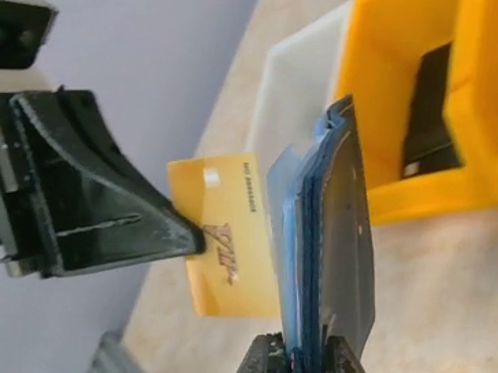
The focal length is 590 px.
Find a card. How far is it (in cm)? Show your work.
Location: (223, 254)
Opposite edges: (211, 155), (236, 317)
Apparent span = sqrt((236 - 211)^2 + (317 - 155)^2) = 164 px
Physical span ≈ 8.5 cm
Depth = focal length * physical span / apparent span = 590 * 8.5 / 164 = 30.6 cm
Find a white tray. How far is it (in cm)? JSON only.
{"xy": [297, 77], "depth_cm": 55.5}
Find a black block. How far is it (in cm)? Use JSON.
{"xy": [428, 112], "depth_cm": 46.6}
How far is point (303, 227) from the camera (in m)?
0.116
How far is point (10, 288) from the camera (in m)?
0.786
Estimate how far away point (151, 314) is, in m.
0.779
